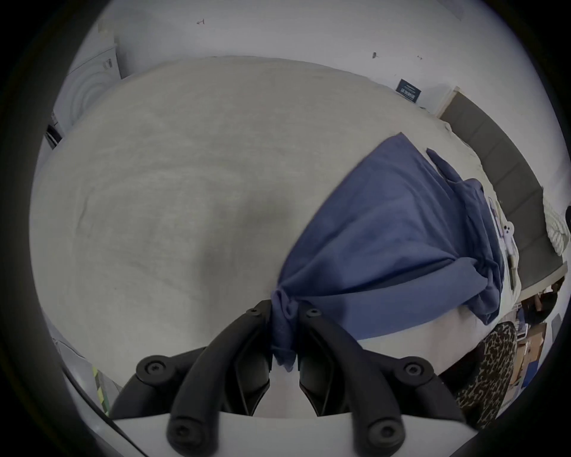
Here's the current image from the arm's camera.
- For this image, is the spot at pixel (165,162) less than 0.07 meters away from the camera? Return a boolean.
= False
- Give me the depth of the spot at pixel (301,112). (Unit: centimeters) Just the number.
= 22.9
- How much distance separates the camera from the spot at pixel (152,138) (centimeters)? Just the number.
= 16.7
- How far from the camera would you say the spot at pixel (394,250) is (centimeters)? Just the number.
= 14.0
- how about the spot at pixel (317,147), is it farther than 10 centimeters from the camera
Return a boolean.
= True
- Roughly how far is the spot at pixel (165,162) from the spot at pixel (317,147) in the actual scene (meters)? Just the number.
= 0.186
